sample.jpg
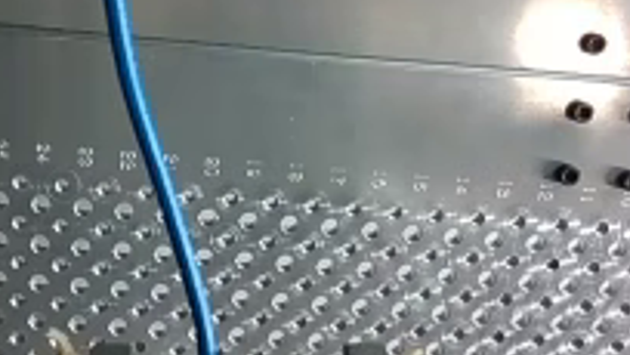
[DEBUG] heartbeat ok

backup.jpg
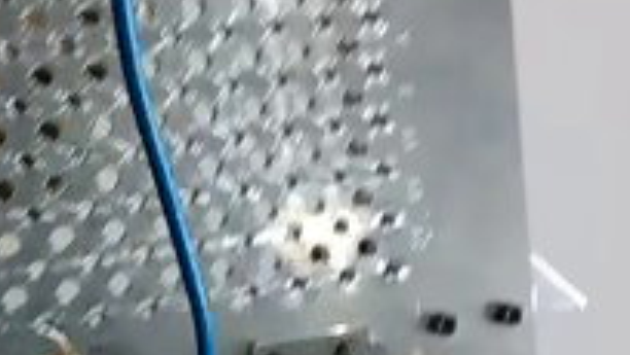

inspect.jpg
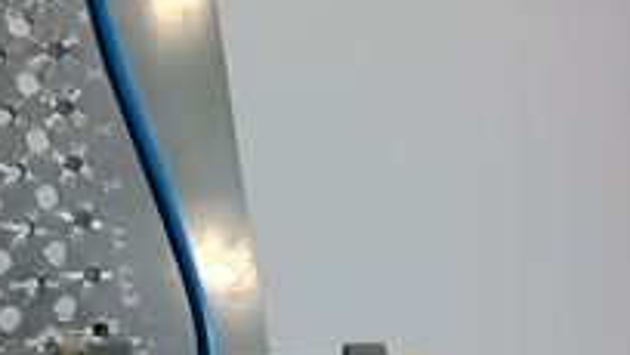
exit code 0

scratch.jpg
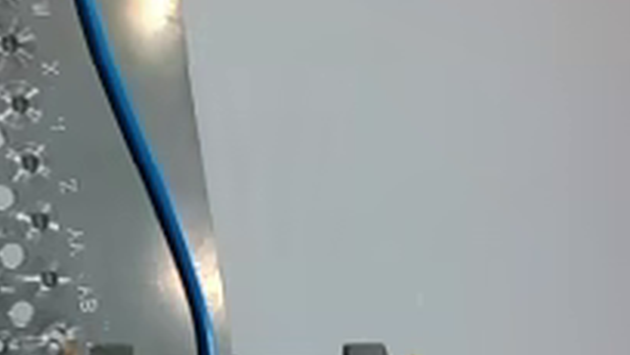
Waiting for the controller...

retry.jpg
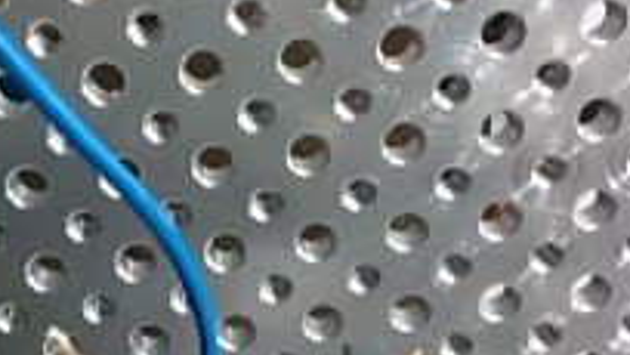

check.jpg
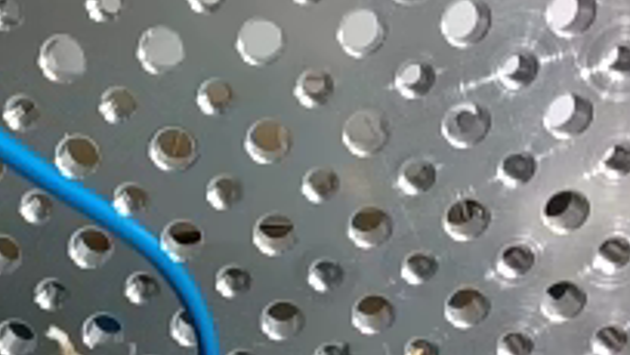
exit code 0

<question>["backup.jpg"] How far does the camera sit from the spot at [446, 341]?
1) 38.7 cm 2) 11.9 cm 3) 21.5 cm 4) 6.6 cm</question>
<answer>1)</answer>
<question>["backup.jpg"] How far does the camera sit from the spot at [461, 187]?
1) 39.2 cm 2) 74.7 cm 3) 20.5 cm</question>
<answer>1)</answer>
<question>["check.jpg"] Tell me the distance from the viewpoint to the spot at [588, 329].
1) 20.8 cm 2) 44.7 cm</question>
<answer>1)</answer>
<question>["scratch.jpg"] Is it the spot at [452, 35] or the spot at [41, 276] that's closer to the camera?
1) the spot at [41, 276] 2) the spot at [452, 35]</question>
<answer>1)</answer>
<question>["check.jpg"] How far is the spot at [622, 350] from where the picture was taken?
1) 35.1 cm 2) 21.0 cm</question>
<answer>2)</answer>
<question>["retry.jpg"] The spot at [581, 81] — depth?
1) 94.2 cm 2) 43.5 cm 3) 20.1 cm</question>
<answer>3)</answer>
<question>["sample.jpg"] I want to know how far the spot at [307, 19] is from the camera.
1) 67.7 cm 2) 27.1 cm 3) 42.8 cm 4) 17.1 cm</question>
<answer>3)</answer>
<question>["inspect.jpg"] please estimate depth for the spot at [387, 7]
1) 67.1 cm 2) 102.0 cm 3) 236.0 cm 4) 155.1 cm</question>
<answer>1)</answer>
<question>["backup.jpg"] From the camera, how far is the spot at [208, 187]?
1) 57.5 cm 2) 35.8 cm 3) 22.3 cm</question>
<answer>2)</answer>
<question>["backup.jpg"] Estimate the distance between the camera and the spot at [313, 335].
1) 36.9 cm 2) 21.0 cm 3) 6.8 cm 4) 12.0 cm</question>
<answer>1)</answer>
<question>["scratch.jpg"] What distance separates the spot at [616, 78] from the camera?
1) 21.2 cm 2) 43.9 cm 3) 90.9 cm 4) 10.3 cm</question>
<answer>2)</answer>
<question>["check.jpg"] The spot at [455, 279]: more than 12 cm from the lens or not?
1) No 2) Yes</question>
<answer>2)</answer>
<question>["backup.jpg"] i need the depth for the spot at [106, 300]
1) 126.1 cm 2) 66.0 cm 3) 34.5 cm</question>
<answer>3)</answer>
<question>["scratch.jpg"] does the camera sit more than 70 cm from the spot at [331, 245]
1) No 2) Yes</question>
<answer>1)</answer>
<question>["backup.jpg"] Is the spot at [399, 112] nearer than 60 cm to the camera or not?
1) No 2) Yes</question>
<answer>2)</answer>
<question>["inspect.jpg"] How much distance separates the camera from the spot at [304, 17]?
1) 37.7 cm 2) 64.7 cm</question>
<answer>2)</answer>
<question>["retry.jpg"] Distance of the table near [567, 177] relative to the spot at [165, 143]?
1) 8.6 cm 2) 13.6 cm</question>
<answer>1)</answer>
